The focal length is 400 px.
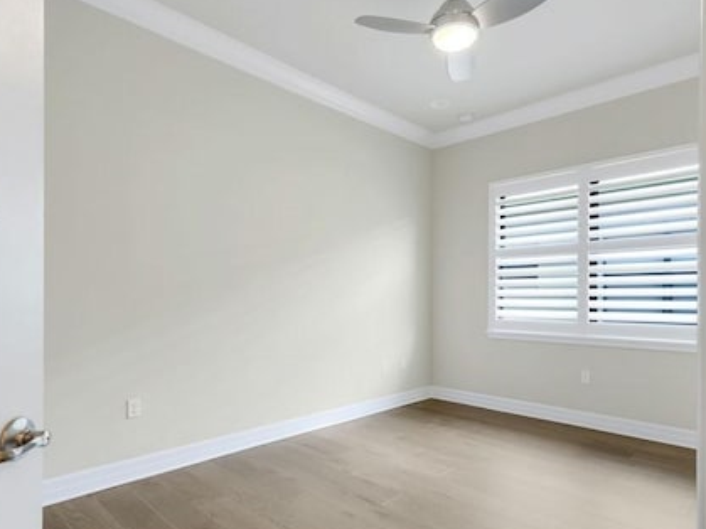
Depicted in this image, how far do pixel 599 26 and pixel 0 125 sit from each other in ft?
10.7

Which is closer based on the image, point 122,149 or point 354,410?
point 122,149

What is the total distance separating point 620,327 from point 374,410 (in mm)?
2308

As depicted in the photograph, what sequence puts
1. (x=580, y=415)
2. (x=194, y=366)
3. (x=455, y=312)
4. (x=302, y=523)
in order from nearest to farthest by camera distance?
(x=302, y=523) < (x=194, y=366) < (x=580, y=415) < (x=455, y=312)

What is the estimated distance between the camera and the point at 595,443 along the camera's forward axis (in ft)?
9.40

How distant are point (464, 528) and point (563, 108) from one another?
3.50 meters

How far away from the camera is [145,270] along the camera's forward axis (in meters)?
2.63

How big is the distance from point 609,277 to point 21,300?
12.4 feet

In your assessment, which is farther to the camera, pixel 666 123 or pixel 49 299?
pixel 666 123

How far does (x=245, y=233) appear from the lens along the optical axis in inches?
122

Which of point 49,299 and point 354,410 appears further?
point 354,410

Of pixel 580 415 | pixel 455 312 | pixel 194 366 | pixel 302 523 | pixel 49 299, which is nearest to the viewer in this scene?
pixel 302 523

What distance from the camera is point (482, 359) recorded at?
4.02 m

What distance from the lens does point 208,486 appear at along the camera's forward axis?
235 centimetres

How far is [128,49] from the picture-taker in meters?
2.65

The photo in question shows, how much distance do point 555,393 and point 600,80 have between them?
2.72 m

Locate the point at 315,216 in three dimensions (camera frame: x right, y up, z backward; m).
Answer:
(-0.30, 0.40, -3.54)

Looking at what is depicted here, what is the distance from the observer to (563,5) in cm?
251

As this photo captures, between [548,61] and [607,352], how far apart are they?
2.39 m

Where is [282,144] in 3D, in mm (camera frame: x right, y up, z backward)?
(-545, 946, -3356)

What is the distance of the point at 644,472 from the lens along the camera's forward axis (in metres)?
2.36

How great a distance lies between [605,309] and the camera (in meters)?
3.29

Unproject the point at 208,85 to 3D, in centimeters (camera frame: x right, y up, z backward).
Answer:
(-98, 122, -297)
